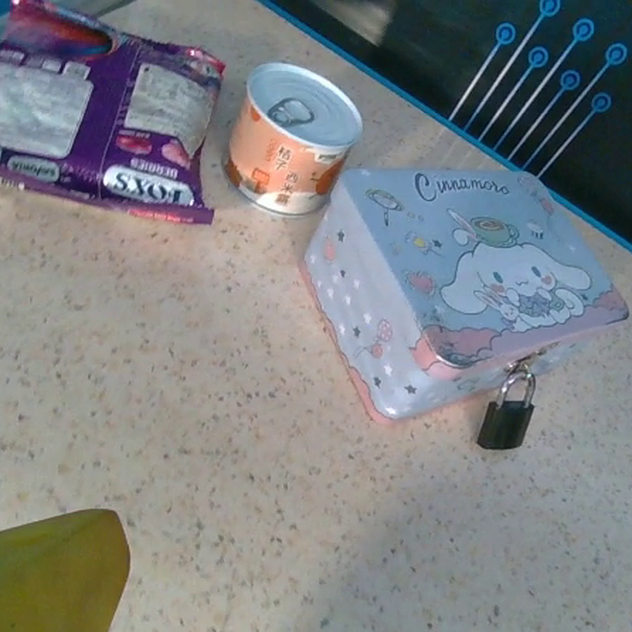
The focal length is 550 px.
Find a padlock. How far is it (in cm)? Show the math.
Location: (508, 418)
Edges: (496, 449), (524, 366)
Span in the image = sqrt((524 - 496)**2 + (449 - 366)**2) = 88 px
Real span ~ 5.4 cm
Distance from the camera = focal length * real span / span in the image = 550 * 5.4 / 88 = 33.8 cm
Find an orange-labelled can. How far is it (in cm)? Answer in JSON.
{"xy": [296, 131], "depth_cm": 32.7}
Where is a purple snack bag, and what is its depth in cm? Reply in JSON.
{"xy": [85, 112], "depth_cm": 30.1}
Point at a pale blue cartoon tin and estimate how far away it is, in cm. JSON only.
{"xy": [451, 277], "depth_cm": 29.4}
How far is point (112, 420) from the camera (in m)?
0.251
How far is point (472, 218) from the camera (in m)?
0.332
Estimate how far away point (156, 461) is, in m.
0.250
